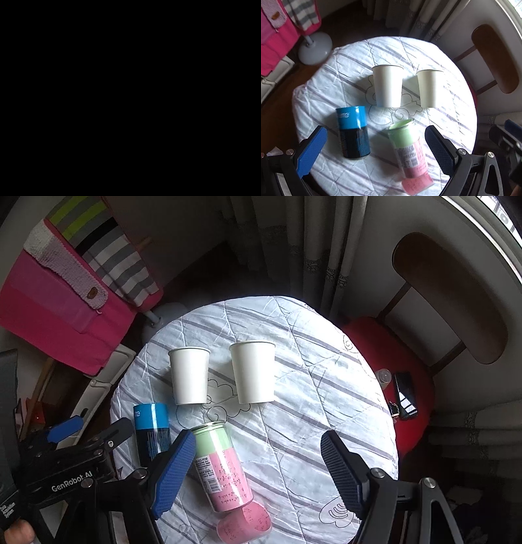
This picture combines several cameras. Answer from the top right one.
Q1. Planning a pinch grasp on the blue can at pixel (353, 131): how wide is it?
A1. Approximately 5.9 cm

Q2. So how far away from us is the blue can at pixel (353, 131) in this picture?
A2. Approximately 21.7 cm

